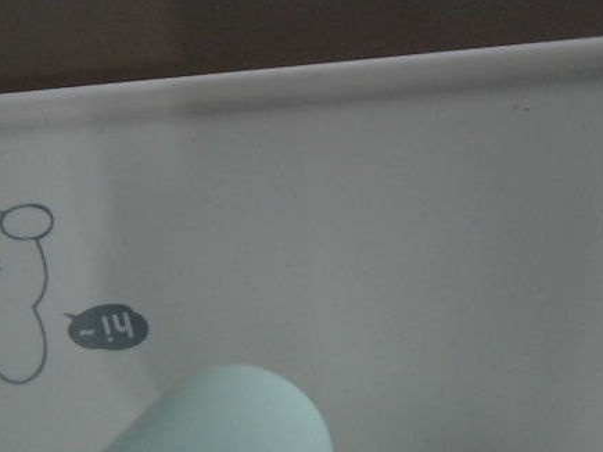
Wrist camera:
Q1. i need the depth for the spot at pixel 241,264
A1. 21.2 cm

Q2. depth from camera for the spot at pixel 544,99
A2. 19.4 cm

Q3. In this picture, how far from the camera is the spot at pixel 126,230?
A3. 21.3 cm

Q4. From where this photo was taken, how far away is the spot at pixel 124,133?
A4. 20.8 cm

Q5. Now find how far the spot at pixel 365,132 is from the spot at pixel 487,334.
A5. 7.6 cm

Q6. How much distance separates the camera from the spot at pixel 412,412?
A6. 21.4 cm

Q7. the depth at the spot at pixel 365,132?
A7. 20.1 cm

